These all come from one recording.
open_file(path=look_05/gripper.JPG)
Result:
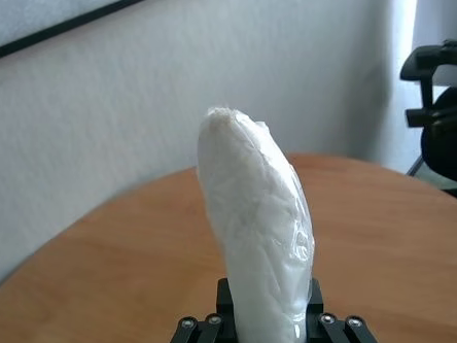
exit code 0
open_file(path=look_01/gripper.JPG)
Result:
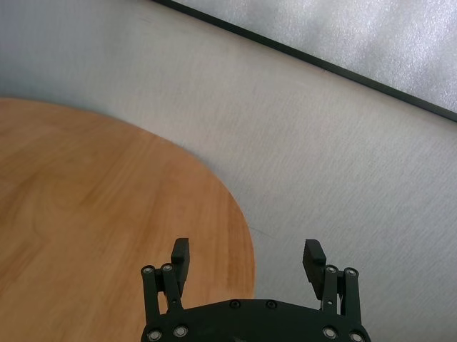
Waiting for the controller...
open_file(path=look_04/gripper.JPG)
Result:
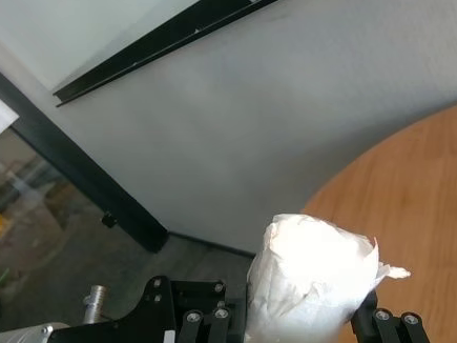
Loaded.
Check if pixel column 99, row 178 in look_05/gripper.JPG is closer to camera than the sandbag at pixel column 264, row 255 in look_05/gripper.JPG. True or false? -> false
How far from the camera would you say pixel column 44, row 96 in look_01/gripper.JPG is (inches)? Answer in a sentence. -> The z-distance from the camera to pixel column 44, row 96 in look_01/gripper.JPG is 25.0 inches.
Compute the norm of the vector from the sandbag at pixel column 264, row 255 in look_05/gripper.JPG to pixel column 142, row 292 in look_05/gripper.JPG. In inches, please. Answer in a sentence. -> The vector from the sandbag at pixel column 264, row 255 in look_05/gripper.JPG to pixel column 142, row 292 in look_05/gripper.JPG has a length of 12.9 inches.
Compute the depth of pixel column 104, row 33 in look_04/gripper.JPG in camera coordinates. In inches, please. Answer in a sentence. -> Pixel column 104, row 33 in look_04/gripper.JPG has a depth from the camera of 43.0 inches.
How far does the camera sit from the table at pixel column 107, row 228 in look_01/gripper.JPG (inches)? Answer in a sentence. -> The depth at the table at pixel column 107, row 228 in look_01/gripper.JPG is 13.2 inches.
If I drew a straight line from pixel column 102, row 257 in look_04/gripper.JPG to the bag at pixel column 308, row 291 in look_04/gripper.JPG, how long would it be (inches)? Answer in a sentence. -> The Euclidean distance from pixel column 102, row 257 in look_04/gripper.JPG to the bag at pixel column 308, row 291 in look_04/gripper.JPG measures 119.3 inches.
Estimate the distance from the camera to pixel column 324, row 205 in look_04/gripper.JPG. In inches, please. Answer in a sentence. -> The distance from the camera to pixel column 324, row 205 in look_04/gripper.JPG is 23.6 inches.
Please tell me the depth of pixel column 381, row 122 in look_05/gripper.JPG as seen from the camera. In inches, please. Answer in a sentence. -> The z-distance from the camera to pixel column 381, row 122 in look_05/gripper.JPG is 52.3 inches.
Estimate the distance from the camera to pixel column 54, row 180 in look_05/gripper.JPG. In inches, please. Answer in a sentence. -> By my estimate, pixel column 54, row 180 in look_05/gripper.JPG is 21.6 inches from the camera.
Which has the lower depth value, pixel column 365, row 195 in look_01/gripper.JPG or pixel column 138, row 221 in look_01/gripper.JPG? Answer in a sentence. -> In the depth comparison of pixel column 365, row 195 in look_01/gripper.JPG and pixel column 138, row 221 in look_01/gripper.JPG, the closer one is pixel column 138, row 221 in look_01/gripper.JPG.
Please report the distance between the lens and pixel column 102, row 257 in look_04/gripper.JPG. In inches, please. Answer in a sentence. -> In camera coordinates, pixel column 102, row 257 in look_04/gripper.JPG has a depth of 117.6 inches.
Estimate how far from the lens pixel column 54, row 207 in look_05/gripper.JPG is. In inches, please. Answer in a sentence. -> Relative to the camera, pixel column 54, row 207 in look_05/gripper.JPG sits at a depth of 22.0 inches.
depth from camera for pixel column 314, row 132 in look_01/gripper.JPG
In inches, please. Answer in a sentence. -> Pixel column 314, row 132 in look_01/gripper.JPG appears at a camera distance of 20.2 inches.
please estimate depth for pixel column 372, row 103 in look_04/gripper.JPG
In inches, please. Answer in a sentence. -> The depth of pixel column 372, row 103 in look_04/gripper.JPG is 28.0 inches.
